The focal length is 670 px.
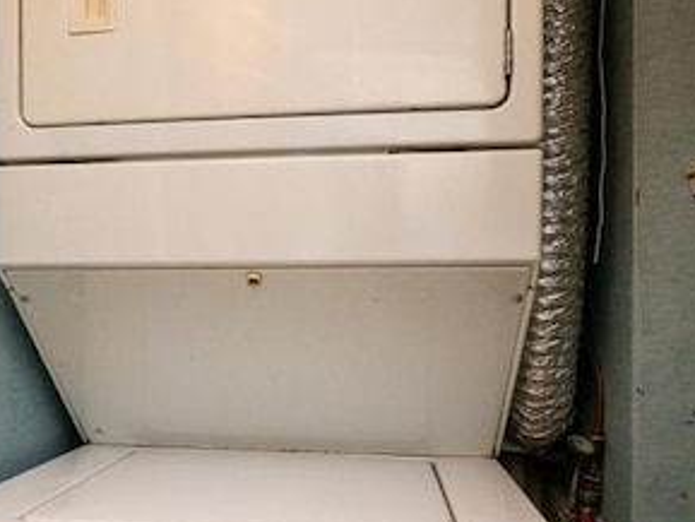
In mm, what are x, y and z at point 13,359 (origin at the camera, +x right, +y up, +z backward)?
(-608, -178, -1135)

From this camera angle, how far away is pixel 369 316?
1.12 m

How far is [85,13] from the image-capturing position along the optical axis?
105cm

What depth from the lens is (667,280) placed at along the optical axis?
1110 mm

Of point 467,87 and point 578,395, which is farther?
point 578,395

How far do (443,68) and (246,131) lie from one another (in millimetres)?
300

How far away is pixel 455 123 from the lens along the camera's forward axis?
1.03 metres

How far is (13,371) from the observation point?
1.13 m

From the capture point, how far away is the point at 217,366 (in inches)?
45.7

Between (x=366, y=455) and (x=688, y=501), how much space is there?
0.50 meters

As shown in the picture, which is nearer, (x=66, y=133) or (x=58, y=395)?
(x=66, y=133)

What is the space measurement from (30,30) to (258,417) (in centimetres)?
76

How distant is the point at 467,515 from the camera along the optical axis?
2.96 ft

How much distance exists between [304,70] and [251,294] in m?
0.36

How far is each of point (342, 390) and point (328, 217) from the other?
0.33 meters

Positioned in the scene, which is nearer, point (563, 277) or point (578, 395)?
point (563, 277)

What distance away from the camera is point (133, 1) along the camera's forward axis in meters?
1.04

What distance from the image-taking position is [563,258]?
1152 millimetres

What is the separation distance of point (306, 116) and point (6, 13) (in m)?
0.52

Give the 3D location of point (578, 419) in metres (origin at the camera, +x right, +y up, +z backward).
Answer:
(0.43, -0.31, -1.35)

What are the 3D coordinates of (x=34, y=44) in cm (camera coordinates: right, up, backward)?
(-51, 35, -104)
